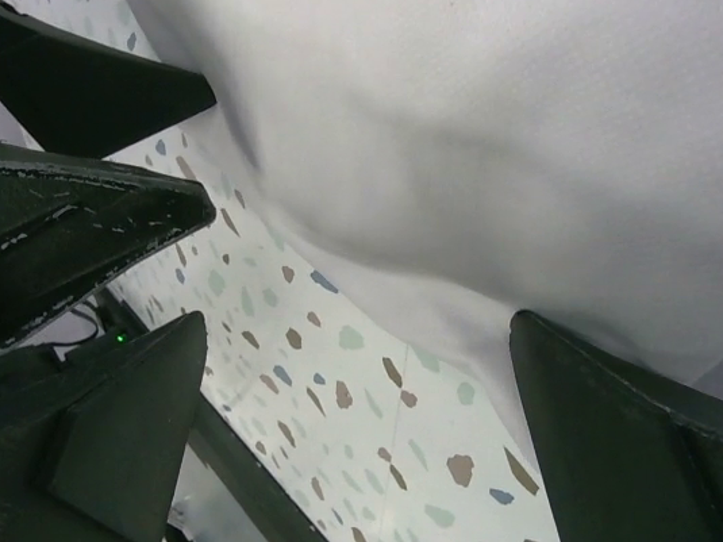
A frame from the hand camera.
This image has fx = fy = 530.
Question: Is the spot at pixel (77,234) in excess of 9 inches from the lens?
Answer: No

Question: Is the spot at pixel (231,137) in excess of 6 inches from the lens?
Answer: Yes

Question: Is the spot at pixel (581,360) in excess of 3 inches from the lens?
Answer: Yes

